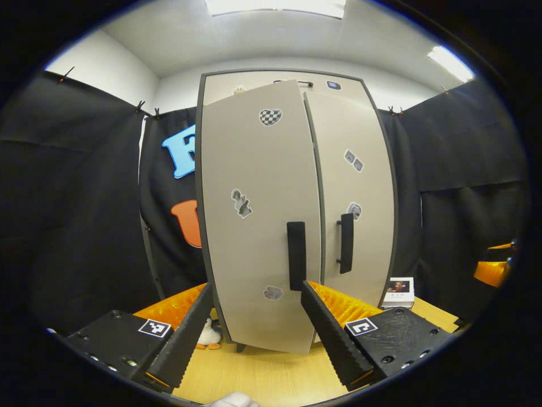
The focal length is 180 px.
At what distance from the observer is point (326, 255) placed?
11.45 inches

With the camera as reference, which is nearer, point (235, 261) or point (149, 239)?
point (235, 261)

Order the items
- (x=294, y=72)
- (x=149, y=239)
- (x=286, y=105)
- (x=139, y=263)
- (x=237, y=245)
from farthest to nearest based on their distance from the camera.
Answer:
1. (x=149, y=239)
2. (x=139, y=263)
3. (x=294, y=72)
4. (x=237, y=245)
5. (x=286, y=105)

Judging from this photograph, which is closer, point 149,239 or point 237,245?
point 237,245

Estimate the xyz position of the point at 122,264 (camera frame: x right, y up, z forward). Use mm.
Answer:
(-744, -353, 631)

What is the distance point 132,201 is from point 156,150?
0.378 meters

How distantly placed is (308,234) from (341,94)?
18.98 inches

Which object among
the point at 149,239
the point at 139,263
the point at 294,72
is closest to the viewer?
the point at 294,72

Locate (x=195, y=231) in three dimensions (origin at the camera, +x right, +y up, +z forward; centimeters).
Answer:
(-40.8, -17.3, 90.8)

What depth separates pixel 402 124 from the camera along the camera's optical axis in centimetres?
89.8

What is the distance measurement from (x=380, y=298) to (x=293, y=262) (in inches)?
13.25

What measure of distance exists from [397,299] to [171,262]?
3.948ft

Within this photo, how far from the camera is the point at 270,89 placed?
11.60 inches

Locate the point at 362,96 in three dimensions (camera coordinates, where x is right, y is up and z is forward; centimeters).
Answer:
(29.7, 38.2, 42.3)

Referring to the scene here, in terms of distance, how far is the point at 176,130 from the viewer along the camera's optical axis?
3.027 feet

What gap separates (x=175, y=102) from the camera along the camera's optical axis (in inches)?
52.40

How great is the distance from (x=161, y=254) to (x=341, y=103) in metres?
1.168

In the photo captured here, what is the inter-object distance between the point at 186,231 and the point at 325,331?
3.182 feet

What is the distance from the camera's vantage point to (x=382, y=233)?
1.145 ft

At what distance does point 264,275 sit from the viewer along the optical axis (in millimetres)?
324

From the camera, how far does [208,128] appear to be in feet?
1.173

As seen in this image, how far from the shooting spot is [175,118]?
92.0 centimetres
